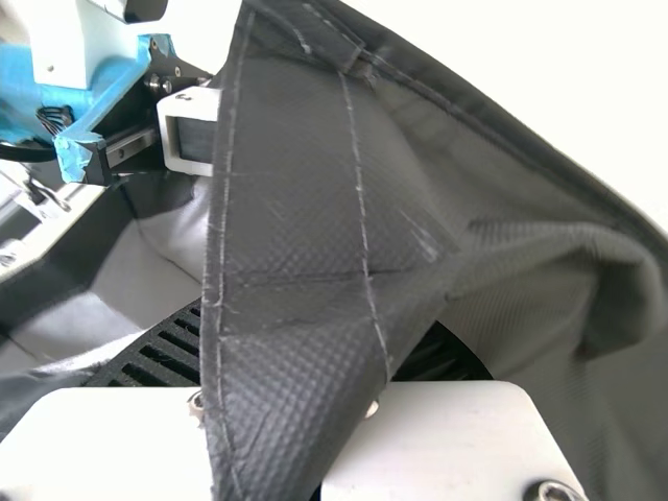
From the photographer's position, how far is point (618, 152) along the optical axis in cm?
40.8

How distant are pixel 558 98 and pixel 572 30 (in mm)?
71

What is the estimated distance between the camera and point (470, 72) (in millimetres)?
461

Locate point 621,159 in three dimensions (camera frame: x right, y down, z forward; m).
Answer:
(0.291, -0.092, 0.411)

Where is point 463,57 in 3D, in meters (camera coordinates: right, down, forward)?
(0.144, -0.214, 0.453)

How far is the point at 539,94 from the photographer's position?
0.422 m

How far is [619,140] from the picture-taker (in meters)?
0.398

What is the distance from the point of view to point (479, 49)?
1.418 feet

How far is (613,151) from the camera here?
1.350ft

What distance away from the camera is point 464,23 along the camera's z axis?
42.0 cm

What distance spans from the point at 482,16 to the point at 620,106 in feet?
0.510

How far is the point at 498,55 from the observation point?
0.422 meters

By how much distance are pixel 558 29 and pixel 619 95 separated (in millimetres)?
81

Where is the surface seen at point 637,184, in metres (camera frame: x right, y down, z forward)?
(0.313, -0.068, 0.420)

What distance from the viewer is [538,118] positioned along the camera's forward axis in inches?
17.50

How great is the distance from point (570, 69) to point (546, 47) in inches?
1.19
